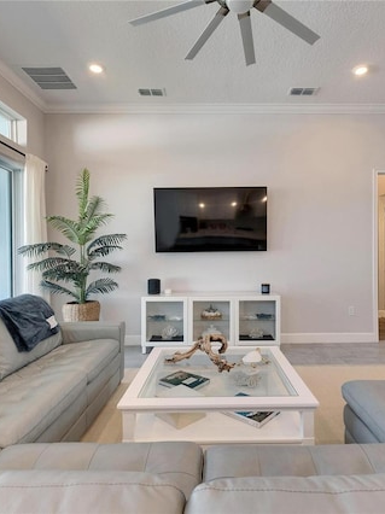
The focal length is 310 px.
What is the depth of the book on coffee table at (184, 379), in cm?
193.8
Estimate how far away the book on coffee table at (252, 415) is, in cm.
172.1
